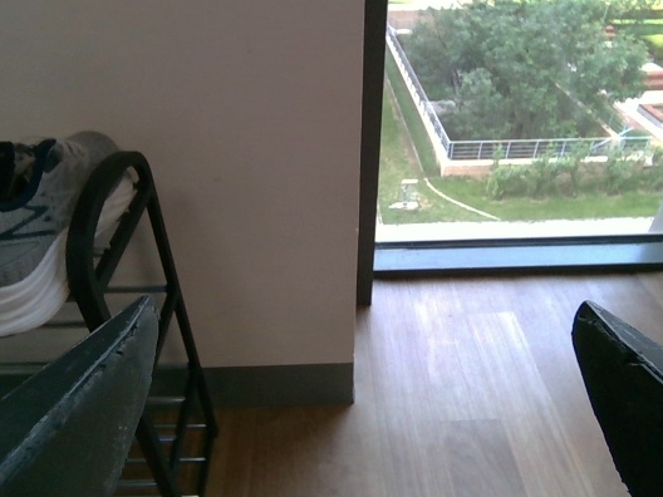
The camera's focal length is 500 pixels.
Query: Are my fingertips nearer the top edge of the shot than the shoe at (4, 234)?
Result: No.
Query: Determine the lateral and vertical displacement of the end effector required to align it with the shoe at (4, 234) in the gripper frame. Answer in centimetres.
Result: It's 23.2 centimetres to the left and 12.3 centimetres down in the gripper's frame.
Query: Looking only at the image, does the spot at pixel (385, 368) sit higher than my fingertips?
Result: No.
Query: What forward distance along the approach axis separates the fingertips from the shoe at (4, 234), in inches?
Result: Approximately 8.3 inches.
